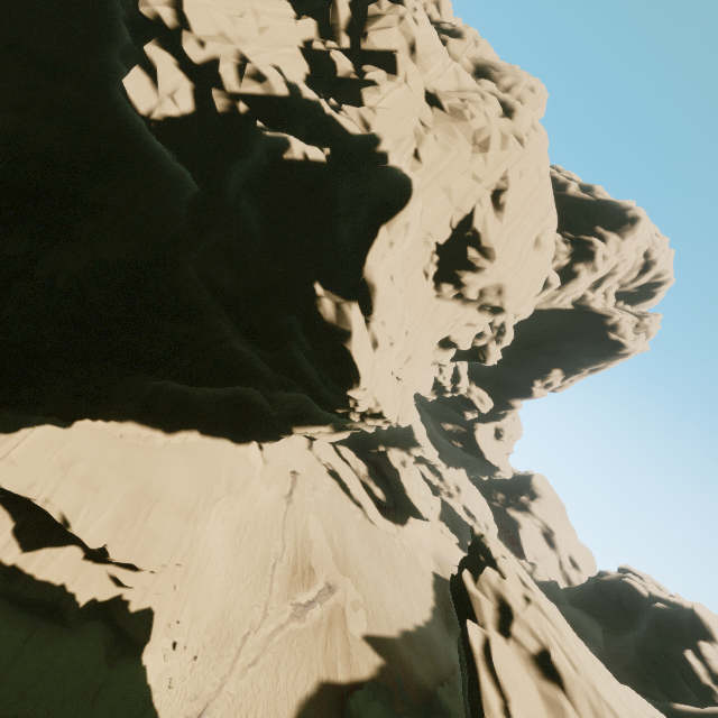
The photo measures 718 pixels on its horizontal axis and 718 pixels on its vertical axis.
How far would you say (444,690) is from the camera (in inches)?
1062

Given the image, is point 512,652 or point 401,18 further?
point 401,18

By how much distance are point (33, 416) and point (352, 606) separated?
2619 cm

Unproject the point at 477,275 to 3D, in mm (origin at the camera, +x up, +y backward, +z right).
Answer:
(4838, -20781, 6851)

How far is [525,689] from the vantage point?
30.8 ft

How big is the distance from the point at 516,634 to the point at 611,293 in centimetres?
4519

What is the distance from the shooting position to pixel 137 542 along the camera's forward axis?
18.6m

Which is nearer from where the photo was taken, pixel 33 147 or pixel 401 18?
pixel 33 147

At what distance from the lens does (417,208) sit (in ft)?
32.2

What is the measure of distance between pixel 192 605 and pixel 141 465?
9059 millimetres

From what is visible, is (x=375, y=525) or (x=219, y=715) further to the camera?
(x=375, y=525)

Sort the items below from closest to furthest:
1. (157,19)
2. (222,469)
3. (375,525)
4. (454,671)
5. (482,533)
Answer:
1. (157,19)
2. (482,533)
3. (222,469)
4. (454,671)
5. (375,525)

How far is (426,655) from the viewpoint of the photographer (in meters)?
29.6

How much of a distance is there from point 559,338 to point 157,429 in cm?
4550

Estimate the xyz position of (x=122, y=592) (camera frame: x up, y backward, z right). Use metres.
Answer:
(-11.69, -17.94, -11.80)

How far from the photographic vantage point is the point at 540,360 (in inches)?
1940

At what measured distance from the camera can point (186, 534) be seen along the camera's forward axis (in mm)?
21047

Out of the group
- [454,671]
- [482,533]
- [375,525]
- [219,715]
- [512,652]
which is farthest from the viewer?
[375,525]

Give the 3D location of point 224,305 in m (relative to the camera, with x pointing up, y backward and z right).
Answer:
(1.66, -11.19, -4.18)

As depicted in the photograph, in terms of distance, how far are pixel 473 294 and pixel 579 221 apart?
25.1 m

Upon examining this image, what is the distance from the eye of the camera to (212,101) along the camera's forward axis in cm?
1209

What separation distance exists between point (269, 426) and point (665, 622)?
40.0 m

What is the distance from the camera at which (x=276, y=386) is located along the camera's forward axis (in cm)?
1644
